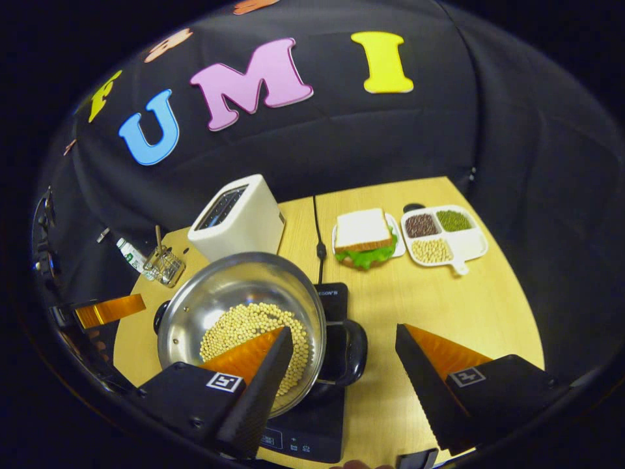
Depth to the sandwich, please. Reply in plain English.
It's roughly 13.5 inches from the lens.

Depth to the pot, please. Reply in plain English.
It's roughly 10.8 inches from the lens.

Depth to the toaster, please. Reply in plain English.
It's roughly 12.7 inches from the lens.

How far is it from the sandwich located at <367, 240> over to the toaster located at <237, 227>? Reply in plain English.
~8.7 inches

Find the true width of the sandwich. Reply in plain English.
Around 4.2 inches, I'd say.

